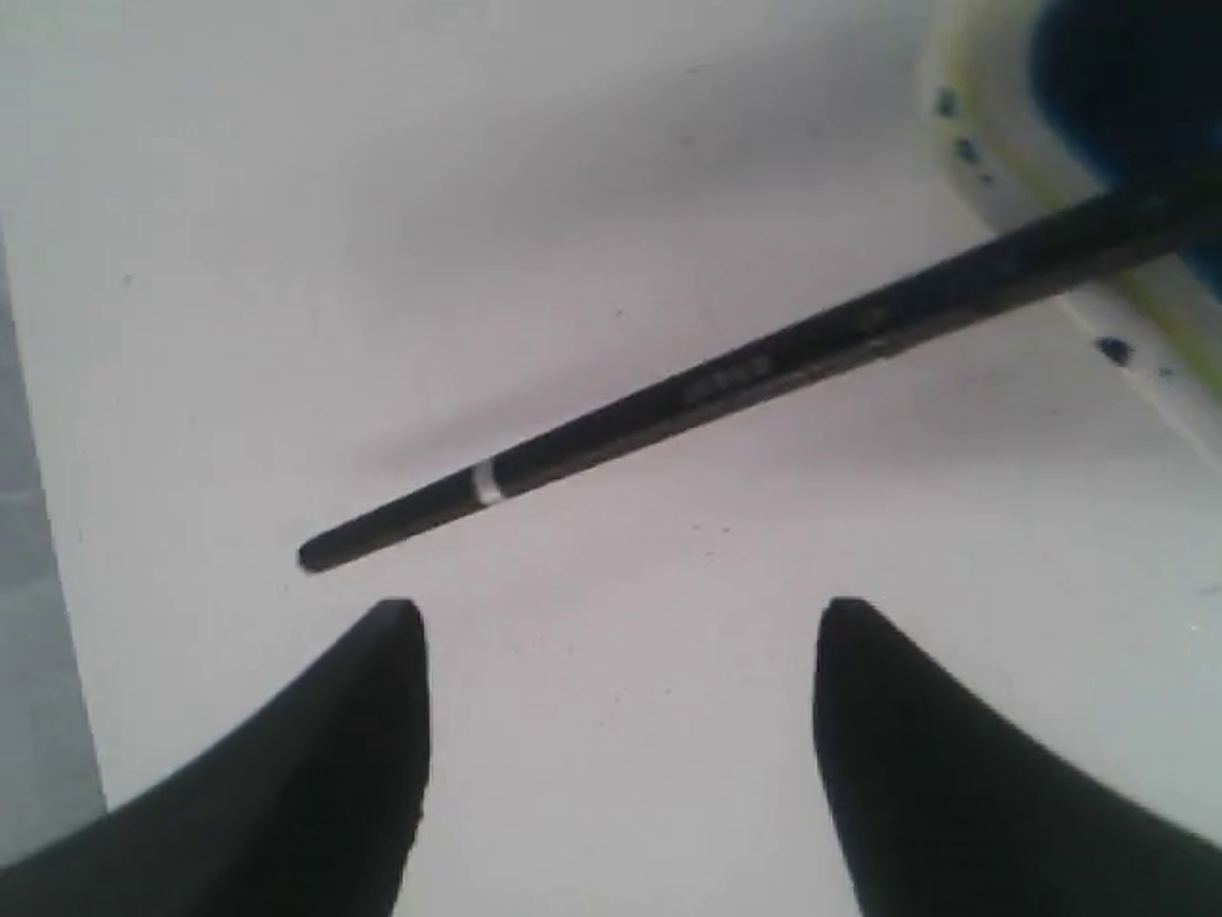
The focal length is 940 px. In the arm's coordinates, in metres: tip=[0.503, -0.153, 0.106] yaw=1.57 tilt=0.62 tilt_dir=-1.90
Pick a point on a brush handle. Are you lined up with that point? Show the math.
Brush handle: at (1142, 220)
Spot straight below the gripper: (851, 516)
Error right in the image ≈ 0.048 m
Error up in the image ≈ 0.057 m
Image right, in the arm's axes = (cos(yaw), sin(yaw)) = (cos(1.57), sin(1.57)) = (0.001, 1.000)
Image up, in the arm's axes = (-sin(yaw), cos(yaw)) = (-1.000, 0.001)
Move = error right × image right + error up × image up = 0.048 × (0.001, 1.000) + 0.057 × (-1.000, 0.001) = (-0.057, 0.048) m
Target = tip + move = (0.503, -0.153) + (-0.057, 0.048) = (0.446, -0.105) m
Length of the move = √((-0.057)² + 0.048²) = 0.075 m
Lined up (within 0.02 m)? 0.075 ≥ 0.02, so no
